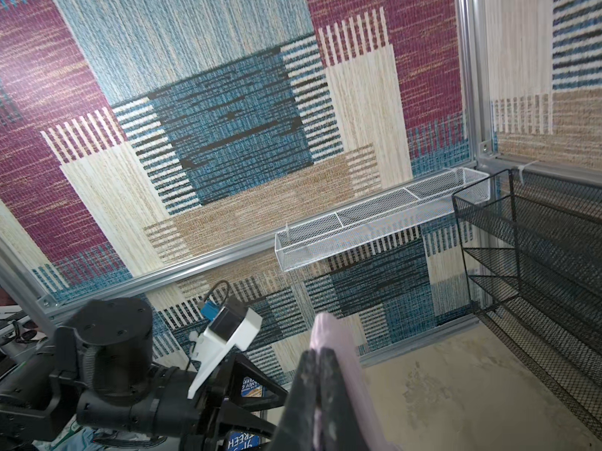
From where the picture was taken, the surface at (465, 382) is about fifty-four centimetres away.
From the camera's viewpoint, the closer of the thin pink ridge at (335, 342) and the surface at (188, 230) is the thin pink ridge at (335, 342).
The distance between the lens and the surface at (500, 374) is fifty-two centimetres.
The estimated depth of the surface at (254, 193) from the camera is fifty-six centimetres.
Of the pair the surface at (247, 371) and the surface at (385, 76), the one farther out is the surface at (385, 76).
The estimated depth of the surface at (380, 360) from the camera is sixty-five centimetres.
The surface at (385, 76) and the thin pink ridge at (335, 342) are fifty-three centimetres apart.
